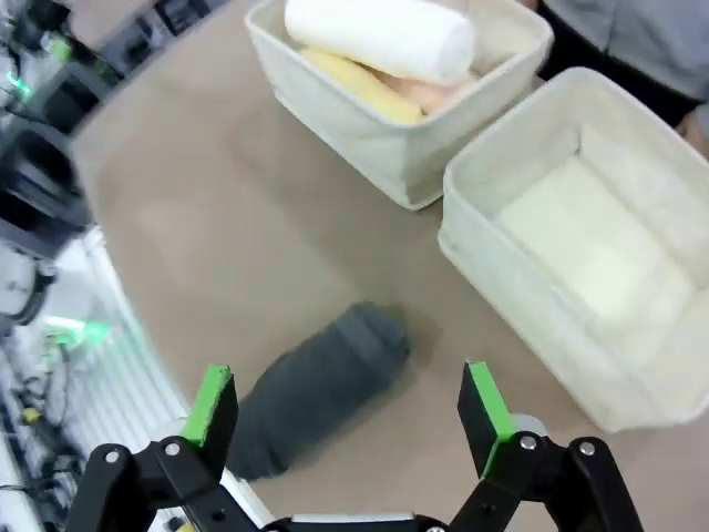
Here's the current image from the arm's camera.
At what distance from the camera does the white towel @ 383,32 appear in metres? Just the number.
0.350

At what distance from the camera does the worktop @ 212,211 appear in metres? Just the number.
0.479

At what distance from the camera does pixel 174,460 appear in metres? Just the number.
0.086

